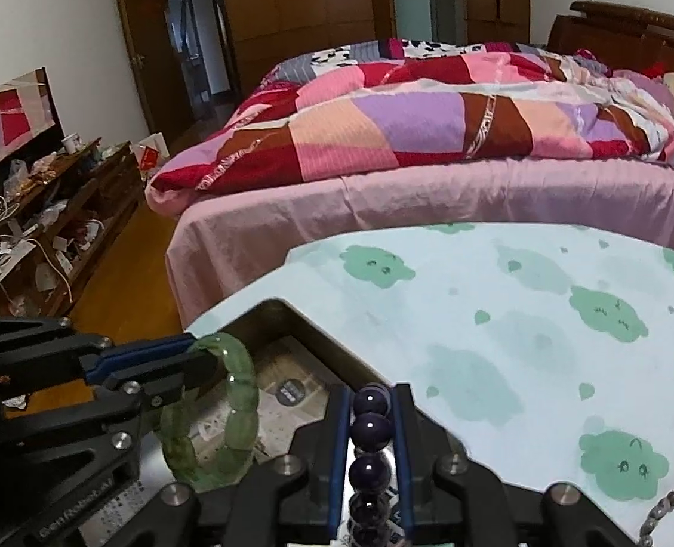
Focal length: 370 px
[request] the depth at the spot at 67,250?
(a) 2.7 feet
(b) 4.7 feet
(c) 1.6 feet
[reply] (b) 4.7 feet
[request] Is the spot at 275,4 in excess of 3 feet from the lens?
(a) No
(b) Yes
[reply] (b) Yes
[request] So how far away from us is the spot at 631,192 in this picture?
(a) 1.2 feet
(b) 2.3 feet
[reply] (b) 2.3 feet
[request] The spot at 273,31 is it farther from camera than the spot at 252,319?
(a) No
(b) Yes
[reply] (b) Yes
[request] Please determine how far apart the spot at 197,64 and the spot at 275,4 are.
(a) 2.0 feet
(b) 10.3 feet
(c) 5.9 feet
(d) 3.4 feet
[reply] (c) 5.9 feet
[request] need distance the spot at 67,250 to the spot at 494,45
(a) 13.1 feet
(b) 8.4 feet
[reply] (b) 8.4 feet
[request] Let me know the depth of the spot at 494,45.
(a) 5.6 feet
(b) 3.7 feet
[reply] (a) 5.6 feet
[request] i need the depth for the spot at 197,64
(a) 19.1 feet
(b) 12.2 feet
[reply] (b) 12.2 feet
